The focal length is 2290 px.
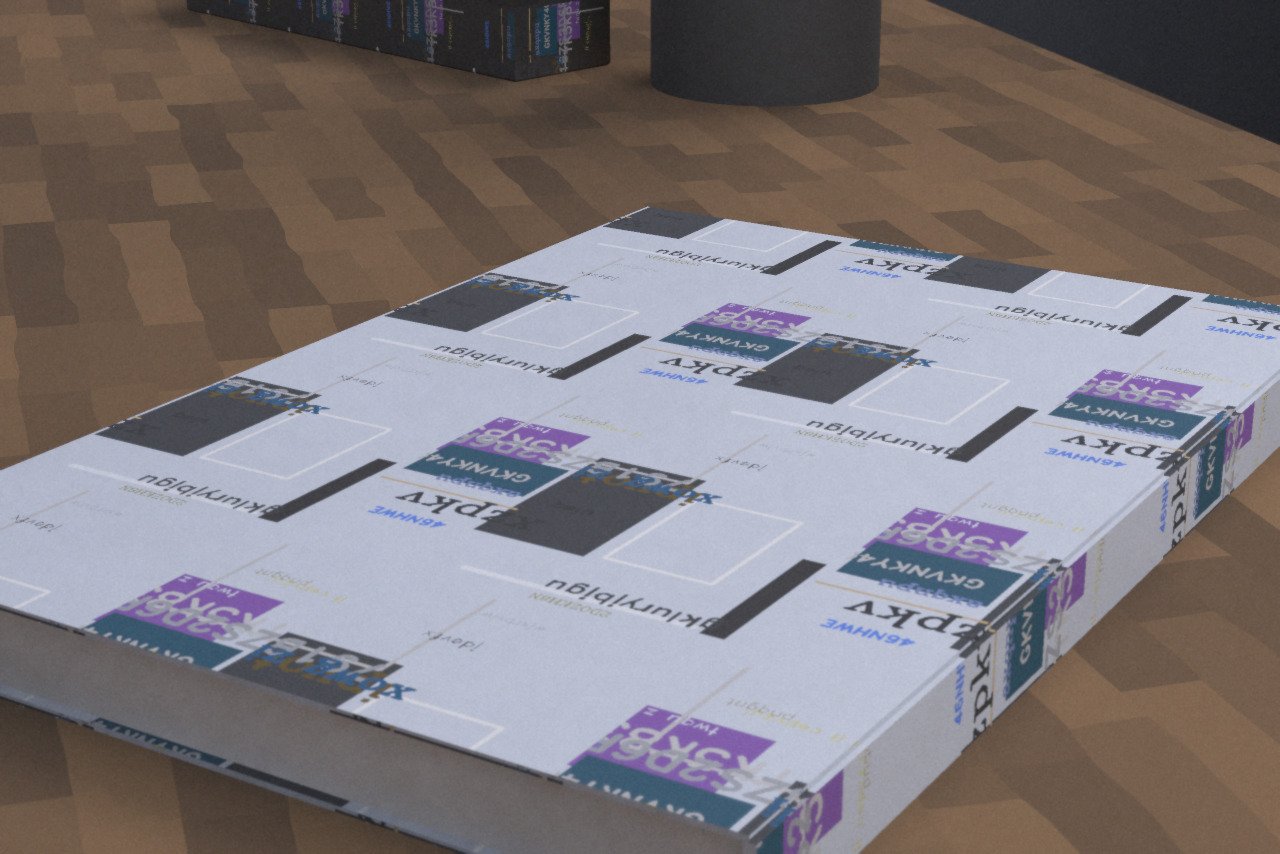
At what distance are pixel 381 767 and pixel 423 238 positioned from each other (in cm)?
29.3

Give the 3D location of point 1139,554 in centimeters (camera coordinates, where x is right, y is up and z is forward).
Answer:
(8.2, -2.1, 37.7)

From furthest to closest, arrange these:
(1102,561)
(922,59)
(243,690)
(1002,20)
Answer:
(1002,20) > (922,59) > (1102,561) > (243,690)

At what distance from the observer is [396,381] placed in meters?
0.43

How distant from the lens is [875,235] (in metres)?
0.58

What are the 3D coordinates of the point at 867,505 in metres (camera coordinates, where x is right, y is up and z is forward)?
(0.037, -0.013, 0.369)

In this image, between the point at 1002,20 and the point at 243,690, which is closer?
the point at 243,690

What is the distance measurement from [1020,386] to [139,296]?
8.60 inches

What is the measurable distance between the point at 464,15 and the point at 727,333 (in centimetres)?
35.1

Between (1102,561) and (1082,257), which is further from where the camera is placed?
(1082,257)

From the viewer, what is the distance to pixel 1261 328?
0.46 meters

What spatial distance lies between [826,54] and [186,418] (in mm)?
368

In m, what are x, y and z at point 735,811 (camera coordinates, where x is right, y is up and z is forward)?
(0.012, -0.046, 0.277)

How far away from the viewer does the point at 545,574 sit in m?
0.34

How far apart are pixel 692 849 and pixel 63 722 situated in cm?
10.5

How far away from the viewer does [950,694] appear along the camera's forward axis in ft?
1.04

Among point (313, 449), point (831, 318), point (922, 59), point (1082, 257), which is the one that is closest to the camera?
point (313, 449)

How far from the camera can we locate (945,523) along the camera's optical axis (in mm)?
362

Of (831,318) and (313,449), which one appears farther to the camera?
(831,318)

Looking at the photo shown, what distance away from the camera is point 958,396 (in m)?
0.42

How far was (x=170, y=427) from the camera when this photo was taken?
40.5 cm

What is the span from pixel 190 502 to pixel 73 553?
25 mm

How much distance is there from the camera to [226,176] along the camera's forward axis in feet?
2.11
